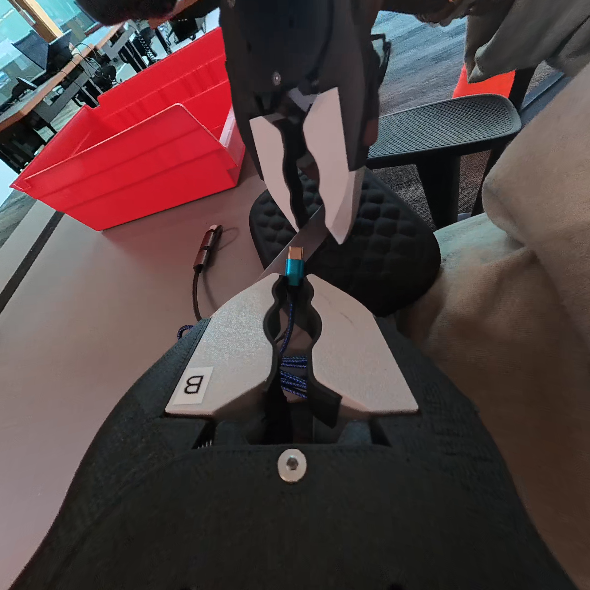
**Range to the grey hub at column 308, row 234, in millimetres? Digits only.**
190

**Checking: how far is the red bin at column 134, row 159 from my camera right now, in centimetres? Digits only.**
28.1

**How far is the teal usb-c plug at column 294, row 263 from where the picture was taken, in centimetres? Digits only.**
13.4

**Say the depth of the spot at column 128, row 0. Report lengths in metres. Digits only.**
0.080

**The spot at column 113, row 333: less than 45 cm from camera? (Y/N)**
Y

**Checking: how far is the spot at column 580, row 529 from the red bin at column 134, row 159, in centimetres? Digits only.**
42.4

